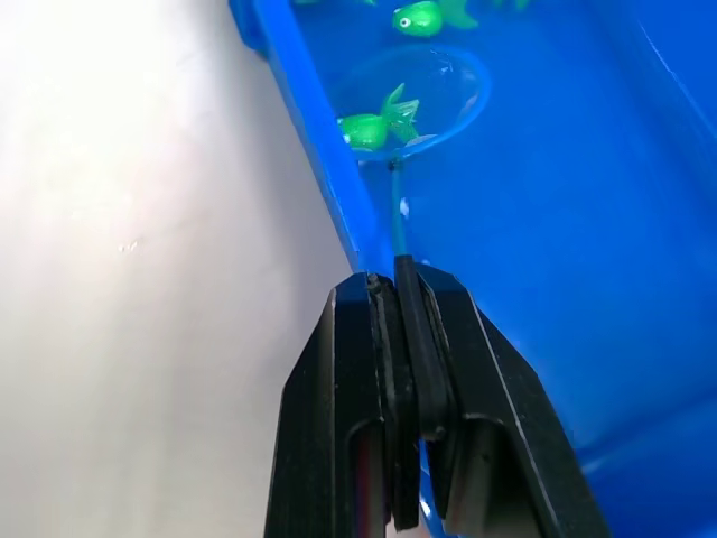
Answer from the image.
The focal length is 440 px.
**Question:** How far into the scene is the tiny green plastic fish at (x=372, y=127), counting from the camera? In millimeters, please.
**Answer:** 176

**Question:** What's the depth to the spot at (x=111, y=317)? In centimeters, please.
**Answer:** 19.0

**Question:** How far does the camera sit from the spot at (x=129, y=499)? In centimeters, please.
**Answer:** 16.6

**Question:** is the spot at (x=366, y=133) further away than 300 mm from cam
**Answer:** No.

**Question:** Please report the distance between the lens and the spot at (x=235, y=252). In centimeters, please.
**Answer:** 19.8

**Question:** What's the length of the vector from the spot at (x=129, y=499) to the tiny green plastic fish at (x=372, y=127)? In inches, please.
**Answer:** 6.8

